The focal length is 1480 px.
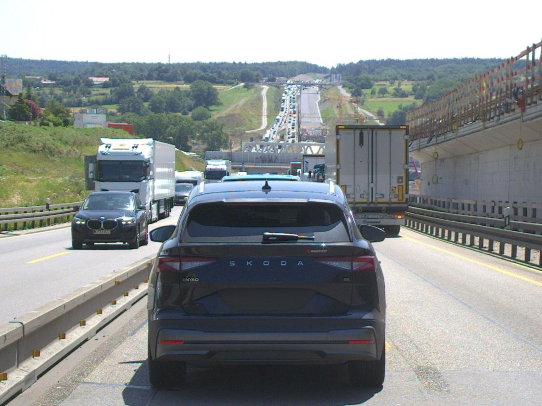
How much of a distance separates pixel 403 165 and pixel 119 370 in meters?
40.3

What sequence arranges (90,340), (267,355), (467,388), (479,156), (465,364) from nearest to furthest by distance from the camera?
(267,355)
(467,388)
(465,364)
(90,340)
(479,156)

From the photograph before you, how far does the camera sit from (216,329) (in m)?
10.4

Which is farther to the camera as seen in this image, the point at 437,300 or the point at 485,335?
the point at 437,300

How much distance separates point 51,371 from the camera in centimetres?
1194

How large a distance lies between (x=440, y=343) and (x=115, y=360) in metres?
3.43

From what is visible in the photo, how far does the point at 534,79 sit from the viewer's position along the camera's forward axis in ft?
167

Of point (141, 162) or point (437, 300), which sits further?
point (141, 162)

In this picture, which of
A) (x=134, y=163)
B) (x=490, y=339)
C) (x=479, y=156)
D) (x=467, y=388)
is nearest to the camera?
(x=467, y=388)

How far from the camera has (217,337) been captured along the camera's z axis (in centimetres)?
1031

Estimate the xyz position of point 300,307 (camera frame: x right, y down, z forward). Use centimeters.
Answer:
(20, 73, 1038)

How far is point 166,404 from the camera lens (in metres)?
10.6

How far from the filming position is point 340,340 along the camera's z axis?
10.3m

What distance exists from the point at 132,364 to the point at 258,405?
2621mm

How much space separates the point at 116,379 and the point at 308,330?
2176mm

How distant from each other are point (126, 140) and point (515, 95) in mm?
21812

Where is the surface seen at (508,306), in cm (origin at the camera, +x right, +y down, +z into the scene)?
(314, 137, 1951)

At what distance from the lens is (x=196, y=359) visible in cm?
1036

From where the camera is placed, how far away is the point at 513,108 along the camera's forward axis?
183 feet

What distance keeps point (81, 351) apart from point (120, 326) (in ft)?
10.0

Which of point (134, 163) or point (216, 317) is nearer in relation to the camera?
point (216, 317)

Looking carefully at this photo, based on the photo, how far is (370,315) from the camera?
34.0 feet

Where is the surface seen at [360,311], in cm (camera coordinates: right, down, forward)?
(63, 76, 1046)
